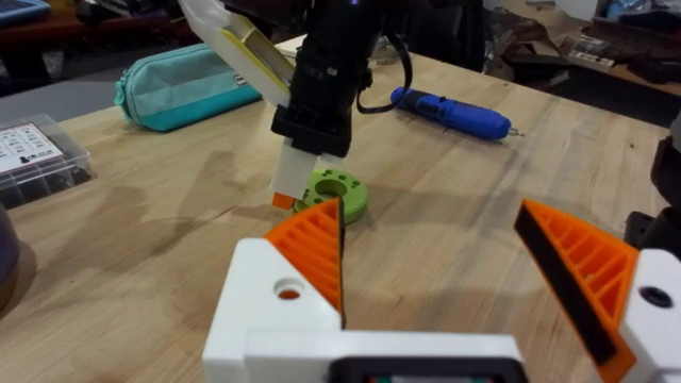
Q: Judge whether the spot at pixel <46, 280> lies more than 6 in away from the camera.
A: Yep
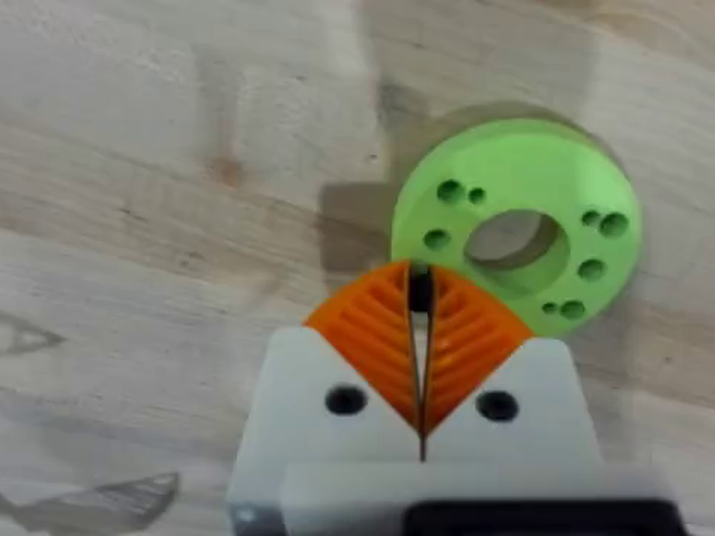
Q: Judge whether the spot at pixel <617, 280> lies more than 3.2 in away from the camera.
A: Yep
